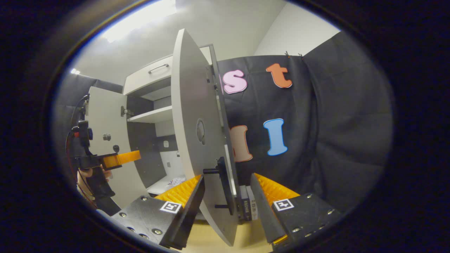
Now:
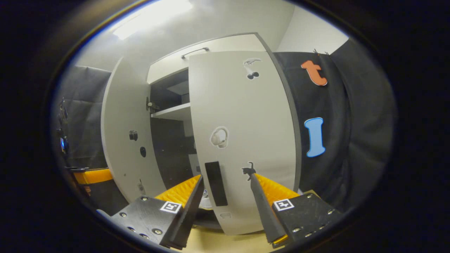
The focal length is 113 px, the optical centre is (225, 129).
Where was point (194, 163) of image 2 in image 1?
[165, 159]
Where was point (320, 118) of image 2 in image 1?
[281, 119]
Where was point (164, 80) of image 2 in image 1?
[136, 92]
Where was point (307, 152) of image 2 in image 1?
[268, 151]
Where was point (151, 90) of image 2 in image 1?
[127, 99]
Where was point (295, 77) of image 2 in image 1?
[257, 81]
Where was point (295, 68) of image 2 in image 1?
[259, 72]
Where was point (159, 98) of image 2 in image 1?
[133, 106]
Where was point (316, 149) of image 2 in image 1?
[278, 148]
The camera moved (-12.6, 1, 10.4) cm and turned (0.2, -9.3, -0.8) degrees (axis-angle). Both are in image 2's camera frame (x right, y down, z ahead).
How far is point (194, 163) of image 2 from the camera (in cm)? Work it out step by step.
Match in image 1: (165, 159)
Lens distortion: too large to triangulate
Depth by eye ≈ 66.0 cm
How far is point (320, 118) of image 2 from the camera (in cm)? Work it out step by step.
Match in image 1: (281, 119)
Lens distortion: too large to triangulate
Depth by eye ≈ 55.7 cm
